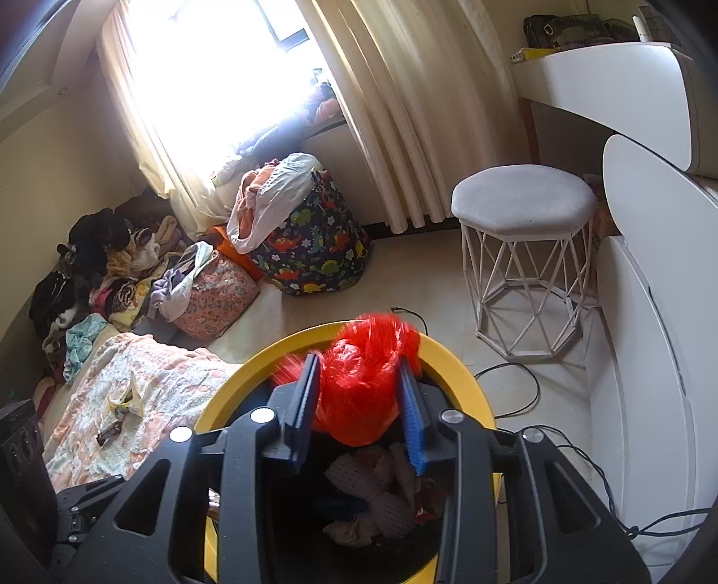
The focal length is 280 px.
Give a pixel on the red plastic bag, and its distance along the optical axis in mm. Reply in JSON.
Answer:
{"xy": [361, 386], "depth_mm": 108}

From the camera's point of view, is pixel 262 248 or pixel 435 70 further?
pixel 262 248

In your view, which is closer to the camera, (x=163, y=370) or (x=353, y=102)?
(x=163, y=370)

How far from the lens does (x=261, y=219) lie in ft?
3.28

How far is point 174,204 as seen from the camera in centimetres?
152.8

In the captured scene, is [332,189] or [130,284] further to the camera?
[130,284]

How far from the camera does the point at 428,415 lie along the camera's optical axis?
79 mm

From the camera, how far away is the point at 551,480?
0.05 metres

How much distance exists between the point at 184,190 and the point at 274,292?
35.70 inches

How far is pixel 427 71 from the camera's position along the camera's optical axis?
747 mm

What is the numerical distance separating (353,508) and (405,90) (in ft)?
3.87

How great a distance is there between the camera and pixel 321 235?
1101 millimetres

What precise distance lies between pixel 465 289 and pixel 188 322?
53.66 inches

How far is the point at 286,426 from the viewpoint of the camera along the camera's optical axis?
0.07 meters

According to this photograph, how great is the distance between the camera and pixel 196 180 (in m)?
1.41

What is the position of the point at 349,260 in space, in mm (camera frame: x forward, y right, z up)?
(1223, -30, 159)

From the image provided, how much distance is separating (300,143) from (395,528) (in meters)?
1.43

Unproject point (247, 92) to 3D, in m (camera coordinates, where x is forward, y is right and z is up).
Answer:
(1.316, -0.709, 1.314)
